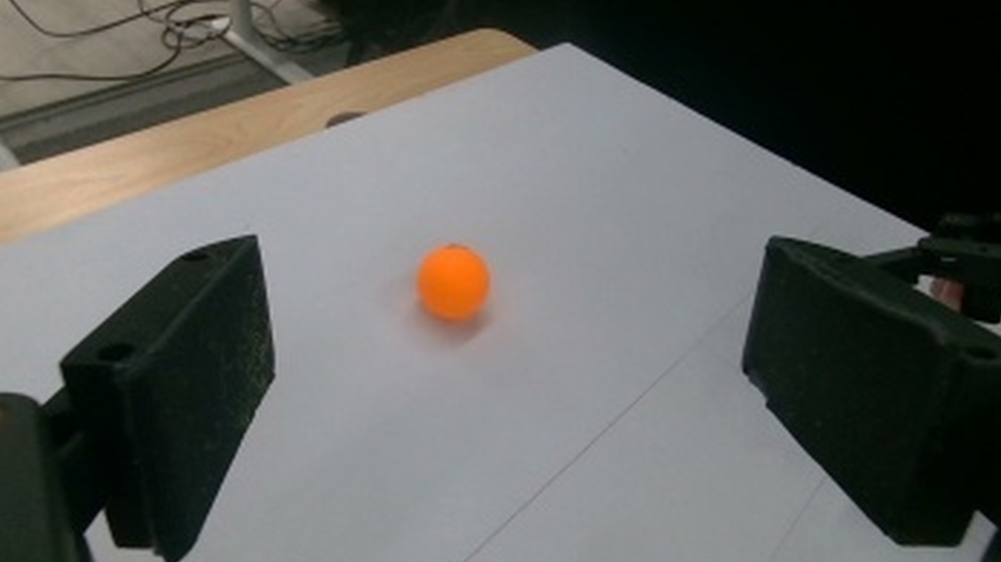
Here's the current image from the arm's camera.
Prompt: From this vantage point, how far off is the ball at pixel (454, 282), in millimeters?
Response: 325 millimeters

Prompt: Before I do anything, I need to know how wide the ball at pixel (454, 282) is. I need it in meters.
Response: 0.038 meters

